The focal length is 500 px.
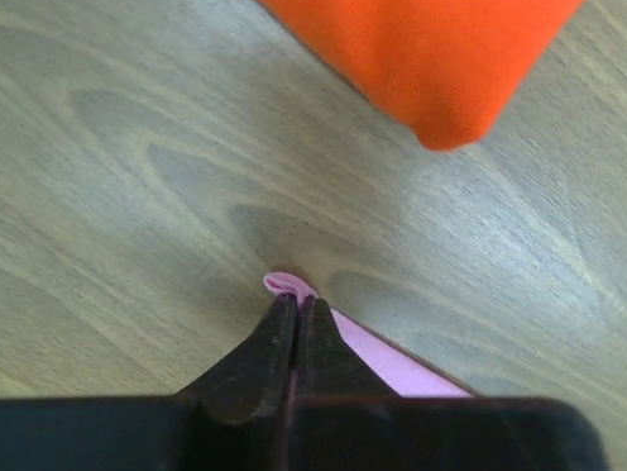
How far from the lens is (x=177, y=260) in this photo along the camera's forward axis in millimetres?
146

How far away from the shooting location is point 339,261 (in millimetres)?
146

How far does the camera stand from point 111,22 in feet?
0.42

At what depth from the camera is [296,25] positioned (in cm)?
10.6

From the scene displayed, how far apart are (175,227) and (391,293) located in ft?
0.22

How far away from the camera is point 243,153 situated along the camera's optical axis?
0.14 metres

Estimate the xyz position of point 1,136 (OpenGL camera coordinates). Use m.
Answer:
(-0.085, 0.027, -0.136)

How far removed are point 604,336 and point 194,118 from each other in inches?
5.59

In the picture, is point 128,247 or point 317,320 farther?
point 128,247

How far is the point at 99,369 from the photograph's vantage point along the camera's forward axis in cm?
15.6

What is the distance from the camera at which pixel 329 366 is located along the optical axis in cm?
8.9

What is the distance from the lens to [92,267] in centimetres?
14.7

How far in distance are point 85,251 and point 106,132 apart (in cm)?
3.6

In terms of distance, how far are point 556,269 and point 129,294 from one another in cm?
12.9

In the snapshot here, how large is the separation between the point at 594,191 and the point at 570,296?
0.03 m

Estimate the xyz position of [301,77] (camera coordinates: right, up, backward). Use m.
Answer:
(-0.003, 0.041, -0.132)

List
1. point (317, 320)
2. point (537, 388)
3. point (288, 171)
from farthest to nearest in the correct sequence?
point (537, 388), point (288, 171), point (317, 320)

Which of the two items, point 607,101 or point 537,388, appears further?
point 537,388

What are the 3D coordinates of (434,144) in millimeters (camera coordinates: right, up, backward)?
(27, 20, -110)

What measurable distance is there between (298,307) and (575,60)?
0.326 ft

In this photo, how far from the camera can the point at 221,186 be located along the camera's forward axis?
14.0 cm

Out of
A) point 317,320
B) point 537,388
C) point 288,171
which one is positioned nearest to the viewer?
point 317,320
